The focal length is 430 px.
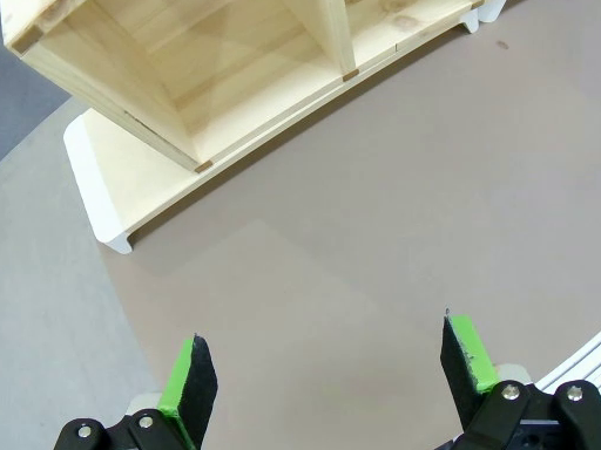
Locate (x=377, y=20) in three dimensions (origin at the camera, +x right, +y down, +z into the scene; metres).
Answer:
(0.089, -0.232, 0.440)

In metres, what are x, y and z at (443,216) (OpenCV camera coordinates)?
(0.160, -0.009, 0.460)

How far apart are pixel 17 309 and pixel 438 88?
1821 mm

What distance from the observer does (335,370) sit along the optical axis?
455 mm

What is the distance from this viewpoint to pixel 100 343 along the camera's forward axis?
1424mm

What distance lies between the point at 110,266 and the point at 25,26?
0.392 metres

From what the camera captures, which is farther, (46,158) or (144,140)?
(46,158)

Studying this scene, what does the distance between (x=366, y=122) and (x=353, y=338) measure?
25.1cm

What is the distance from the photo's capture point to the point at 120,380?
138.5 centimetres

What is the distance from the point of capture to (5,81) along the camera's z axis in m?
1.809

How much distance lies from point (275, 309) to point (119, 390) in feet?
3.976

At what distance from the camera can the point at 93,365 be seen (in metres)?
1.415

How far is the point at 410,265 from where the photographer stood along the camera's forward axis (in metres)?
0.459

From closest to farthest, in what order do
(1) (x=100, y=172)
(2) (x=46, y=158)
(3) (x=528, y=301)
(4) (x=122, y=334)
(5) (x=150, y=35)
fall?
(3) (x=528, y=301)
(5) (x=150, y=35)
(1) (x=100, y=172)
(4) (x=122, y=334)
(2) (x=46, y=158)

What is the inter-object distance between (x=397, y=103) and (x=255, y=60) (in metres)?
0.177

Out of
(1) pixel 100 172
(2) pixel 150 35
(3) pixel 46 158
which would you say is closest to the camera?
(2) pixel 150 35

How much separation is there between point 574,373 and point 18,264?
1945 mm

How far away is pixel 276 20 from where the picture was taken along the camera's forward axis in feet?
1.536

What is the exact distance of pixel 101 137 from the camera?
19.97 inches

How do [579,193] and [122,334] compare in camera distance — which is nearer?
[579,193]

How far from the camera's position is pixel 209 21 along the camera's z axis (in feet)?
1.587

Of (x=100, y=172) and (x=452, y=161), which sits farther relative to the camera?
(x=100, y=172)

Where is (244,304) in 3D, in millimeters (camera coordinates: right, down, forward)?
(-65, 93, 489)
